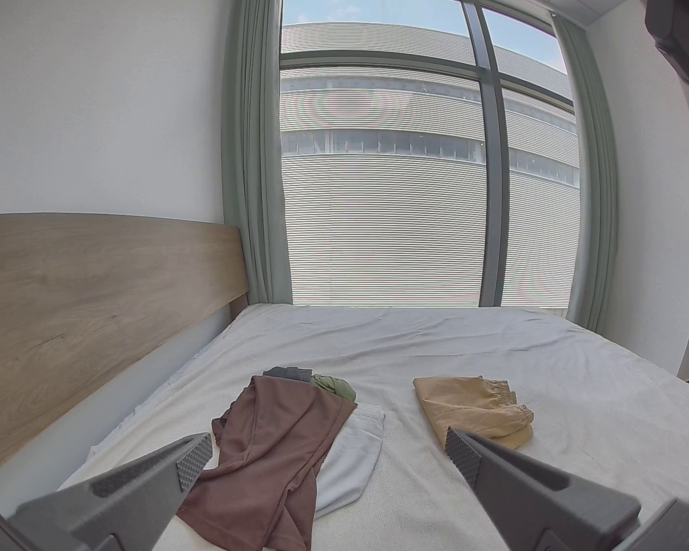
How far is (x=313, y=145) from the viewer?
59.42 inches

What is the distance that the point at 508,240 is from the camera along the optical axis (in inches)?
60.46

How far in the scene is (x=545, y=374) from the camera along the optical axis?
2.184ft

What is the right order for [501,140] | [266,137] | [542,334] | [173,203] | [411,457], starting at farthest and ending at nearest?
[501,140], [266,137], [542,334], [173,203], [411,457]

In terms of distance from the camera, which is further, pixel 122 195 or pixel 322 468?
pixel 122 195

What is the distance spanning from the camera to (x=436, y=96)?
1.512 metres

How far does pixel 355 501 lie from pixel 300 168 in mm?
1620

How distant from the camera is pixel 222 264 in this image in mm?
1139

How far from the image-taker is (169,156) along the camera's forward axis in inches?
31.42

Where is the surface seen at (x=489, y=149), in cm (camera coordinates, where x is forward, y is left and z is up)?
(154.3, -99.6, 88.7)

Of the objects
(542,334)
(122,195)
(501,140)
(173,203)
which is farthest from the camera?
(501,140)

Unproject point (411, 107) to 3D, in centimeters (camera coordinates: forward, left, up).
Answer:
(151.3, -45.2, 112.2)

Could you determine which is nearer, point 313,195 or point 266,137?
point 266,137

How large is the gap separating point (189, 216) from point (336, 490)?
110.4 cm

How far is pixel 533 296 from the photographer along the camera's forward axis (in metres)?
1.589

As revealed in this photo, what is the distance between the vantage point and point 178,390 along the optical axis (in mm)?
527

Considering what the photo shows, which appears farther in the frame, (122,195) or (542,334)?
(542,334)

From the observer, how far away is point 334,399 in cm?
51.6

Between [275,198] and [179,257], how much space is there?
2.293ft

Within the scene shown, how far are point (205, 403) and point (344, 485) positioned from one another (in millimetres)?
394

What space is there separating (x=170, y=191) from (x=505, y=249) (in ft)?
6.138

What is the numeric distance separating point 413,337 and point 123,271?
1028 millimetres

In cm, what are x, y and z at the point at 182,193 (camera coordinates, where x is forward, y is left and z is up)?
(90.7, 65.7, 35.8)
